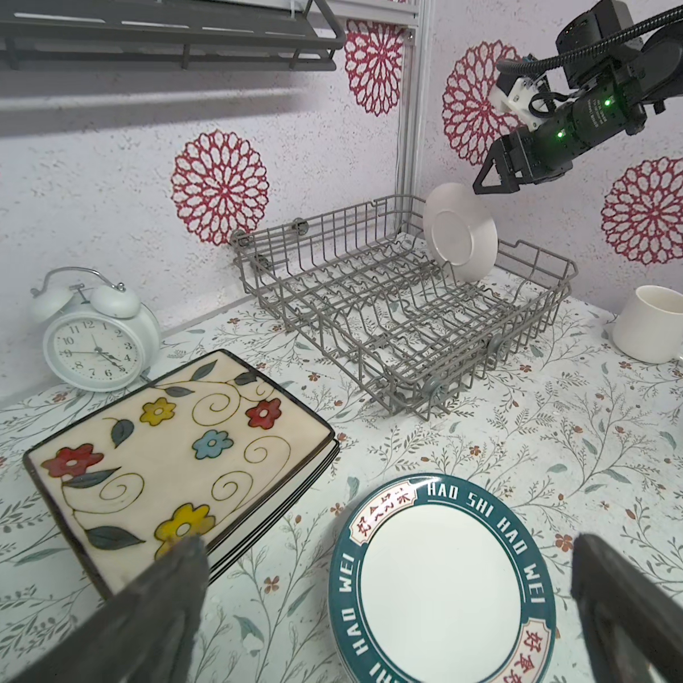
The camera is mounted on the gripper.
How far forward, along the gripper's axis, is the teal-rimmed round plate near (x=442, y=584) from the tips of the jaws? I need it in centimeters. Looks like 14.4 cm.
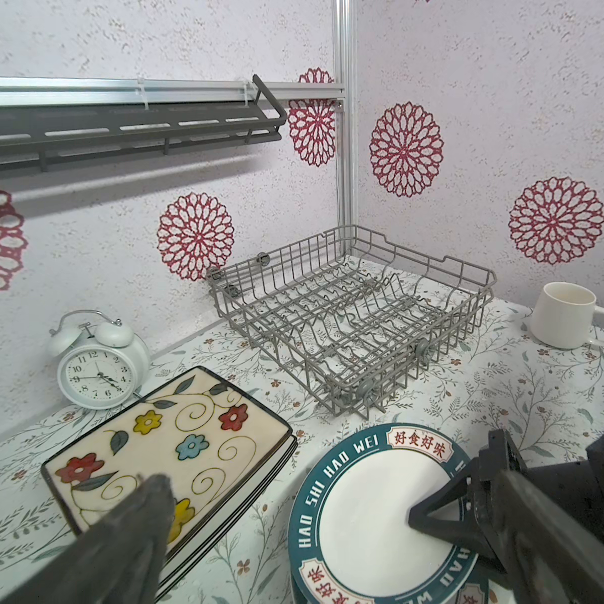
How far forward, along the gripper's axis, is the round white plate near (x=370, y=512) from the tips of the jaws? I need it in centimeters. Looks like 14.5 cm.
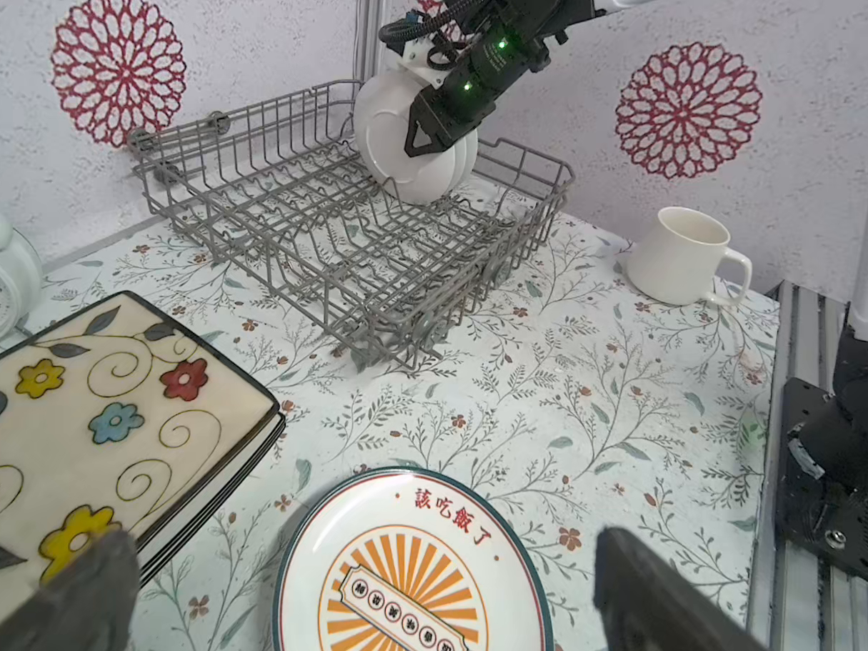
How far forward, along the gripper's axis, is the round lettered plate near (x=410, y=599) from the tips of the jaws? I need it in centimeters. Looks like 14.0 cm.
